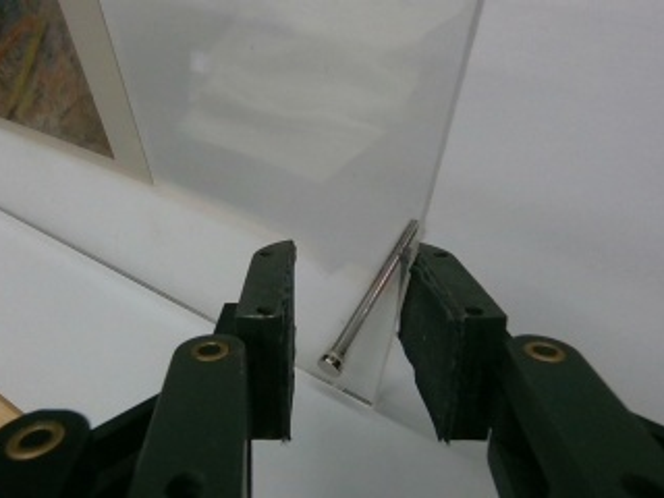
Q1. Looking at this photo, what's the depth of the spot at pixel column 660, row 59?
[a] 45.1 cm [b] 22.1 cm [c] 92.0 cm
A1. b

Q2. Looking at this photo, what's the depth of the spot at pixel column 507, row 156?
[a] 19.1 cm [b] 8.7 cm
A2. a

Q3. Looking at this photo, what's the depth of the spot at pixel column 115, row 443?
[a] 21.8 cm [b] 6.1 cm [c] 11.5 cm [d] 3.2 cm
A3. b

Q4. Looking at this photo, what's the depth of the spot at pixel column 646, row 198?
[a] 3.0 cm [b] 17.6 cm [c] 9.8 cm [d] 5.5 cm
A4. b

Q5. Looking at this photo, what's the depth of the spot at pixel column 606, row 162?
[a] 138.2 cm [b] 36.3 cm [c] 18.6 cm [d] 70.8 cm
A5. c

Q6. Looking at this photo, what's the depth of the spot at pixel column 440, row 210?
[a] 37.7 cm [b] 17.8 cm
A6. b

